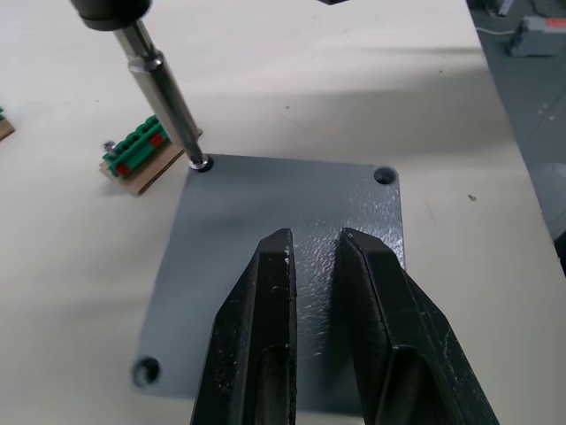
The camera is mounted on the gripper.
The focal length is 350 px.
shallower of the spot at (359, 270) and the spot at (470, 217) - the spot at (359, 270)
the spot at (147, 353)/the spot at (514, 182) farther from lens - the spot at (514, 182)
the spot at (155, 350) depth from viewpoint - 0.094 m
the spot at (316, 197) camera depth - 0.109 m
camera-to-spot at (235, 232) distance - 0.103 m
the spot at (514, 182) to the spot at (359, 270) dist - 0.152 m
